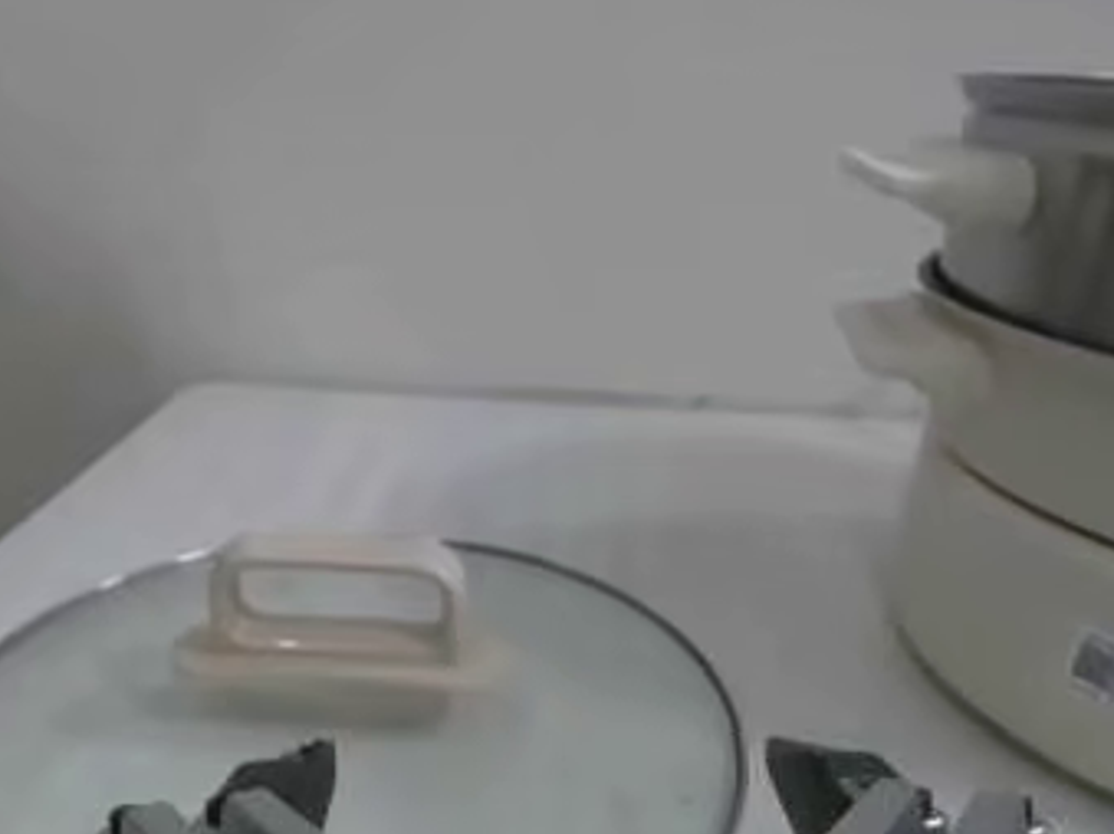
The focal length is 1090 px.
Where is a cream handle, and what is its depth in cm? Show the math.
Position in the image: (382, 641)
Opposite edges: (212, 590), (464, 604)
Apparent size = √((464 - 212)² + (604 - 590)²) = 252 px
True size ≈ 9.0 cm
Distance from the camera = focal length × true size / apparent size = 1090 × 9.0 / 252 = 38.9 cm
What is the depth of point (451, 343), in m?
0.76
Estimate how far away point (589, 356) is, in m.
0.74
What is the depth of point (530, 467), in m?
0.64
